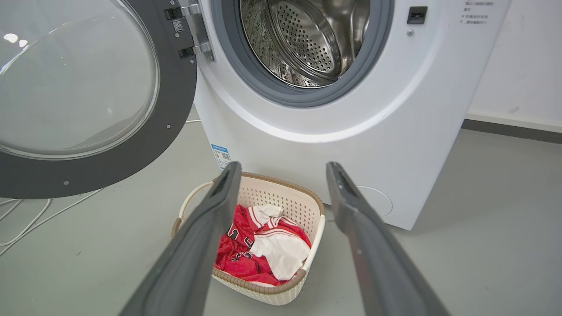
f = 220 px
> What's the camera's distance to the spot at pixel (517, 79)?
The depth is 687 millimetres.
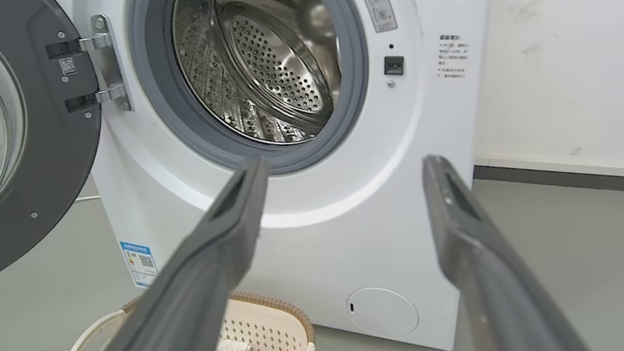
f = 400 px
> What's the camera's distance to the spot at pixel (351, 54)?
The depth is 455 millimetres.
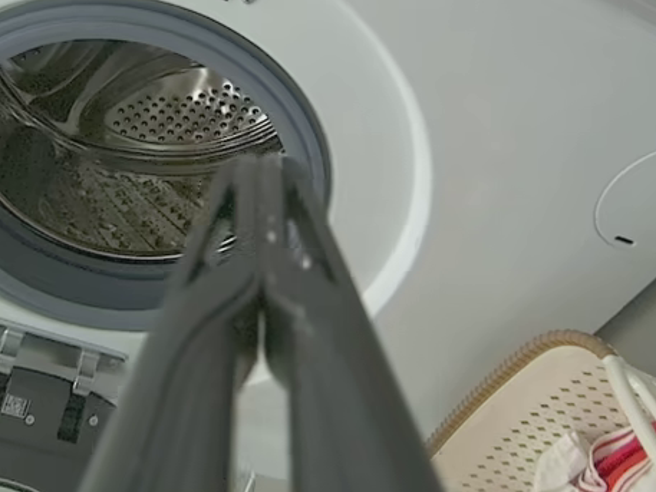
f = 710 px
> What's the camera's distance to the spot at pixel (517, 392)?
The depth is 625 millimetres.
